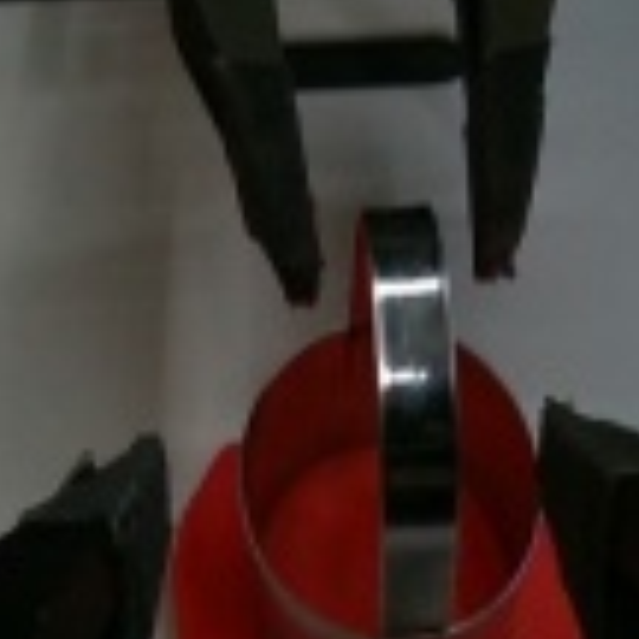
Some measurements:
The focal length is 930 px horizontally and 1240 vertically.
Where along the depth axis is the spot at pixel [434, 144], counting from the camera?
~28.5 centimetres.
Which is more close to camera, the spot at pixel [239, 257] or the spot at pixel [144, 68]?
The spot at pixel [239, 257].
Estimate the camera's range to the spot at pixel [121, 32].
~31.8 centimetres.
Looking at this photo, what's the depth of the spot at pixel [612, 405]?
~23.1 centimetres.
Seen from the camera, which is farther off, the spot at pixel [44, 115] or the spot at pixel [559, 286]?
The spot at pixel [44, 115].
How far is it from the spot at pixel [121, 32] over to the spot at pixel [559, 286]?
~16.2 centimetres.
